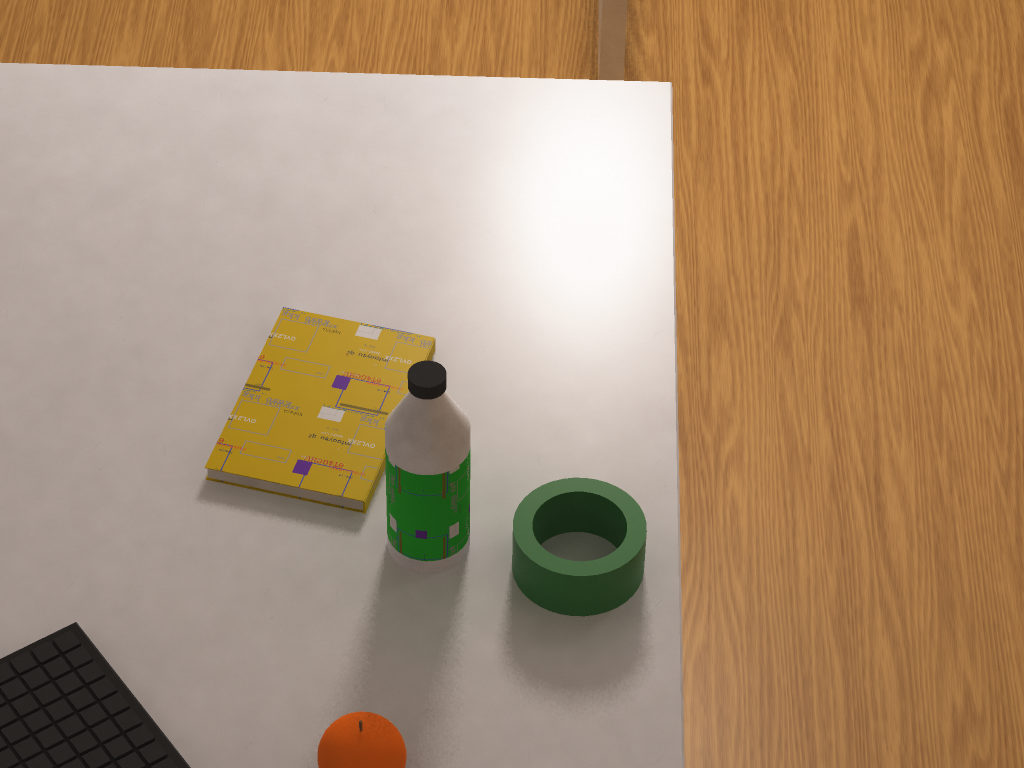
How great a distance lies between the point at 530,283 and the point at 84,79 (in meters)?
0.52

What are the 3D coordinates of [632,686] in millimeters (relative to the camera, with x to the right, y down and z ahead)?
(94, 236, 2244)

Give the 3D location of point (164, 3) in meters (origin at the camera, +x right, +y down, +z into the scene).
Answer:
(-0.477, -0.522, 3.951)

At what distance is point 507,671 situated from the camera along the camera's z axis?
2253 mm

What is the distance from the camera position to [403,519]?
2.29m

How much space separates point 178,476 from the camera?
2.40 metres

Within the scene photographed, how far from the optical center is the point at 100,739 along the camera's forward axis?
2.18m

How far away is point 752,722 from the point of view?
306.3cm

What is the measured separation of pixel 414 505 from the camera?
227.2cm

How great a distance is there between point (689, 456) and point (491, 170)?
750 mm

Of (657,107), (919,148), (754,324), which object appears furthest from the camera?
(919,148)

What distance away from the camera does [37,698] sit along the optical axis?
2208mm

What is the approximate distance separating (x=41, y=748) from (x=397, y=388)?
0.47 m

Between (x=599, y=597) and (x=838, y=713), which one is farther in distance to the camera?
(x=838, y=713)

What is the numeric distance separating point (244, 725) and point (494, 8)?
191.7 cm

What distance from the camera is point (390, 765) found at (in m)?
2.13

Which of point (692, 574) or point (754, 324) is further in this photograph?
point (754, 324)

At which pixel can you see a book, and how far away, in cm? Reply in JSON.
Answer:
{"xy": [318, 410], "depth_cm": 243.6}
